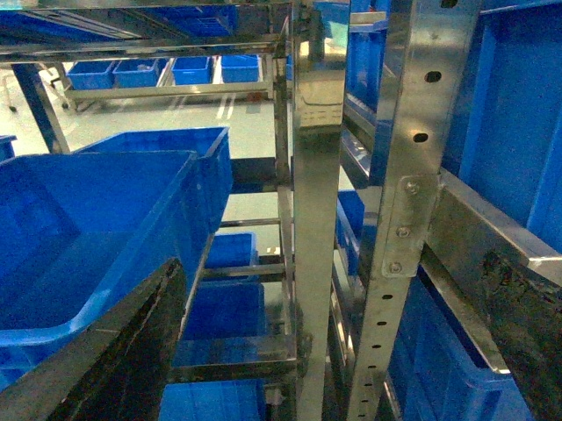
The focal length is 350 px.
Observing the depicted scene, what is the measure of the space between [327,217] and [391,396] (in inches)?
19.15

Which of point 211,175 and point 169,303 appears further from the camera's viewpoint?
point 211,175

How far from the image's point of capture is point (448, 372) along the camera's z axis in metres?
0.452

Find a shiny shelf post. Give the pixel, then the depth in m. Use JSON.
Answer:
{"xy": [315, 176], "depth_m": 0.280}

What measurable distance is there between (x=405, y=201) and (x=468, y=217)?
61mm

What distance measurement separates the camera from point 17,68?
906 millimetres

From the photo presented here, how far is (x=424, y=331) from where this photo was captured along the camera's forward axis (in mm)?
502

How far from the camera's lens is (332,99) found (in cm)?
24.5

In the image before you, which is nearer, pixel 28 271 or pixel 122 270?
pixel 122 270

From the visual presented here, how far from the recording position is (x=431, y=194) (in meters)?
0.328

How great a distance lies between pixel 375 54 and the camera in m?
0.654

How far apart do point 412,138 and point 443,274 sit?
5.38 inches

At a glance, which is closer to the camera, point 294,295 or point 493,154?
point 493,154

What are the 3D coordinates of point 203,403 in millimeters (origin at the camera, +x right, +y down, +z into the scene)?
(-167, 373, 707)

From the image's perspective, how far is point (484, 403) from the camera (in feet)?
1.293

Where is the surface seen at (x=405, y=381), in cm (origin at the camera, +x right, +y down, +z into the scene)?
(20.0, 27.5, 58.8)

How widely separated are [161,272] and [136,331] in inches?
0.80

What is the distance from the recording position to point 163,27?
54.5 centimetres
